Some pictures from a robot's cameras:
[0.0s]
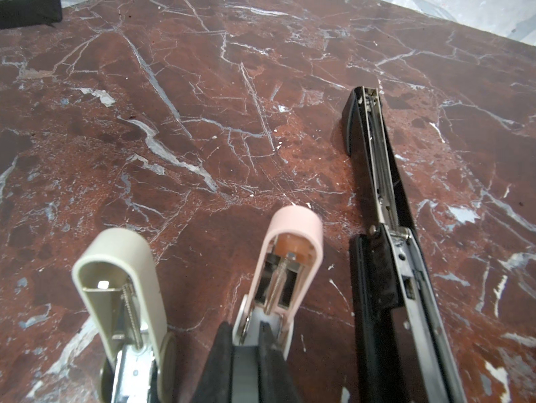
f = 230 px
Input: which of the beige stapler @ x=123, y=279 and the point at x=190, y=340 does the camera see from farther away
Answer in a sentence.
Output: The point at x=190, y=340 lies farther out.
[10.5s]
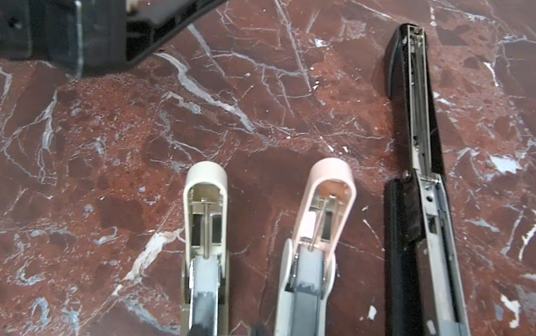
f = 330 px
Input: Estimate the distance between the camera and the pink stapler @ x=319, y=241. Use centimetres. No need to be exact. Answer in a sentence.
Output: That's 20 cm.
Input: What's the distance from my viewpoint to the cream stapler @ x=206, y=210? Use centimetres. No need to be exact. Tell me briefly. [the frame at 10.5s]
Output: Around 18 cm.
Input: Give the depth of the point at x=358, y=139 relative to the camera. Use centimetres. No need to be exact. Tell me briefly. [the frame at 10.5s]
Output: Close to 27 cm.
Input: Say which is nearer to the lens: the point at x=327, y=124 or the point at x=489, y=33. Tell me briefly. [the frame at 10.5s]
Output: Going with the point at x=327, y=124.
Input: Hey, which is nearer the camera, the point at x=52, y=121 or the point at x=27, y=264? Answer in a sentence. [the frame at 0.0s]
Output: The closer one is the point at x=27, y=264.
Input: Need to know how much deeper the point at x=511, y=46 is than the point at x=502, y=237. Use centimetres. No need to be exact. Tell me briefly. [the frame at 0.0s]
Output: 18 cm farther.
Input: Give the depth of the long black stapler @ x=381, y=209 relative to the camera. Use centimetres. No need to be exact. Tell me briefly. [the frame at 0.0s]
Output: Roughly 15 cm.
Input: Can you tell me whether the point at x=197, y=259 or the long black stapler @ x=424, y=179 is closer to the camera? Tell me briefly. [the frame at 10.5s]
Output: The point at x=197, y=259, I think.
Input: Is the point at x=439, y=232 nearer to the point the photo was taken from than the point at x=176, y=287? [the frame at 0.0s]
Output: no
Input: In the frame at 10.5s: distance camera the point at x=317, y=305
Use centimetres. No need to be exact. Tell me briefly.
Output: 20 cm.
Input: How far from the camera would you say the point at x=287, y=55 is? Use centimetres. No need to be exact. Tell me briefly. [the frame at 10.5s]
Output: About 31 cm from the camera.
